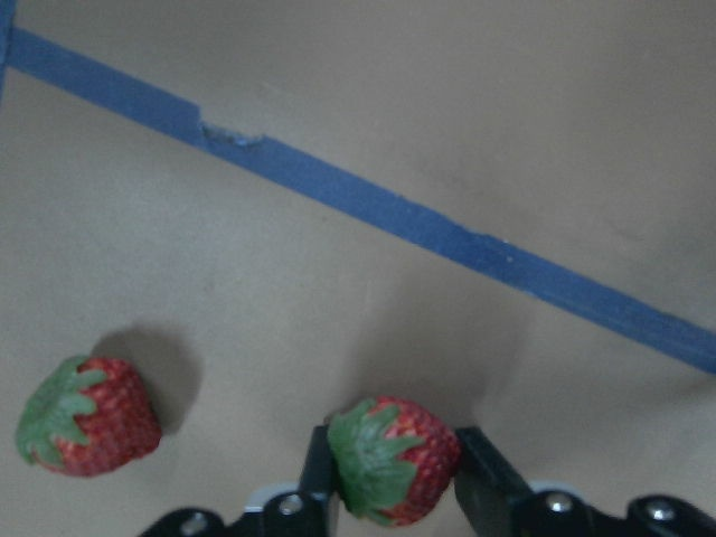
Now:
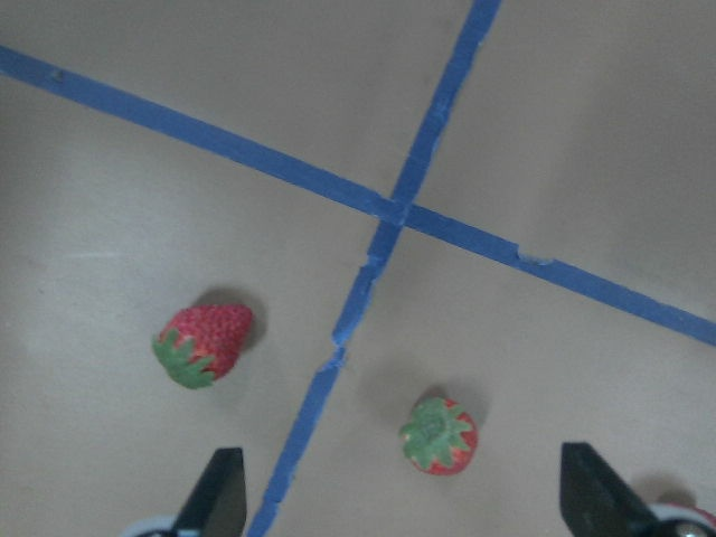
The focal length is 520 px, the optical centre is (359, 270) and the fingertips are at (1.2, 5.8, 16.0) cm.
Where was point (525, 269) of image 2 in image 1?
[214, 150]
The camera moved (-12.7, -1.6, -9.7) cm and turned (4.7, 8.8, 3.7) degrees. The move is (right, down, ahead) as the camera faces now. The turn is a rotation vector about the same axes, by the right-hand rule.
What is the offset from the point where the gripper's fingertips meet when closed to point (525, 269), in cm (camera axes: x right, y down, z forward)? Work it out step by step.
Same point in image 1: (214, 150)
Lens distortion: small
With the camera's turn undone = (214, 150) rotated by (-4.7, -8.8, -3.7) degrees = (120, 201)
Disparity in x = 120 - 525 = -405 px
Pixels from centre = 120 - 359 = -239 px
Depth = (focal length * move right - pixels from centre * move ahead) / disparity = (520 * (-12.7) - (-239) * (-9.7)) / (-405) = (-6604 - 2318.3) / (-405) = -8922.3 / (-405) = 22.0 cm
Right of the camera = (x - centre x) * depth / focal length = (525 - 359) * 22.0 / 520 = 7.0 cm
Down from the camera = (y - centre y) * depth / focal length = (269 - 270) * 22.0 / 520 = 0.0 cm
From the fingertips = (right, down, depth) - fingertips = (7.0, 0.0, 22.0) - (1.2, 5.8, 16.0) = (5.8, -5.8, 6.0) cm
Between the fingers? no
